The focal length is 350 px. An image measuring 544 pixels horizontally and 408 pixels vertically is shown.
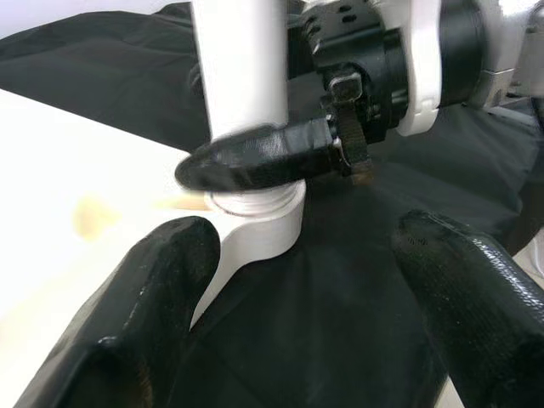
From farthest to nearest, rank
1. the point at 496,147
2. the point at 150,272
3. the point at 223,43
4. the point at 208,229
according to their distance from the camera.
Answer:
the point at 496,147
the point at 223,43
the point at 208,229
the point at 150,272

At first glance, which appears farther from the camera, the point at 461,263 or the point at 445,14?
the point at 445,14

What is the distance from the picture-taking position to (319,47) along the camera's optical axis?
13.1 centimetres

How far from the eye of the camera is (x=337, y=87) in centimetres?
12.6

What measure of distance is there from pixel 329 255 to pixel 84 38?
39.3 cm

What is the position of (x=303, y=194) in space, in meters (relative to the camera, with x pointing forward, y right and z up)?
(0.192, 0.016, 0.004)

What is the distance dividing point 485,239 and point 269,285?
143 mm

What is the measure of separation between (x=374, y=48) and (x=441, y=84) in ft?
0.098

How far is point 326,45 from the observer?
13.0 cm

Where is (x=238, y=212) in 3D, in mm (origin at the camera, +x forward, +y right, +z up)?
(174, -18, -5)

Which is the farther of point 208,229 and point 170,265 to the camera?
point 208,229

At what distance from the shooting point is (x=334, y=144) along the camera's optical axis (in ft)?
0.426

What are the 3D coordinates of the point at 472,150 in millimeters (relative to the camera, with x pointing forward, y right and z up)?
(297, 172, 45)

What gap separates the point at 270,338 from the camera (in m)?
0.174

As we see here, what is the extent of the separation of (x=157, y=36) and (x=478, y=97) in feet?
1.318

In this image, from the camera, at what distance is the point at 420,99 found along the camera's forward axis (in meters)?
0.130

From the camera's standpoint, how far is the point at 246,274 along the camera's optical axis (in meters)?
0.203

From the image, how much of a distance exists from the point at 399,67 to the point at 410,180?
152 mm

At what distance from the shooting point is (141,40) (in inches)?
16.33

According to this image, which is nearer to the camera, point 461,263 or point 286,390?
point 461,263

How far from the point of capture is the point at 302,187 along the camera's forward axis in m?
0.193

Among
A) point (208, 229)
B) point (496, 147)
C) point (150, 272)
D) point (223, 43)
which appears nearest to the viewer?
point (150, 272)

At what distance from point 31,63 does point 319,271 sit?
36.7 cm
